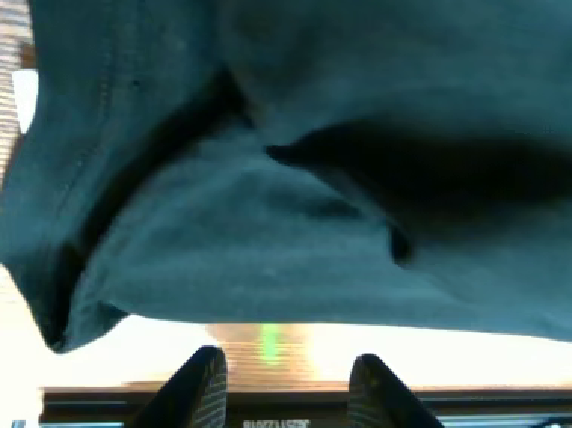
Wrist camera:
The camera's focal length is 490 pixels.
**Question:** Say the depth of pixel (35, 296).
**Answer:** About 19.2 centimeters.

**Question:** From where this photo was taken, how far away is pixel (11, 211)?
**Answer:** About 17.3 centimeters.

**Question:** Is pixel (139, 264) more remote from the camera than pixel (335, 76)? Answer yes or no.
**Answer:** Yes.

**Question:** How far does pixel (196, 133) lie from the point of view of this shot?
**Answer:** About 14.3 centimeters.

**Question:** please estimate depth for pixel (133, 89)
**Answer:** About 13.4 centimeters.

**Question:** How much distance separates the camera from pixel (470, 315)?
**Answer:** About 25.2 centimeters.

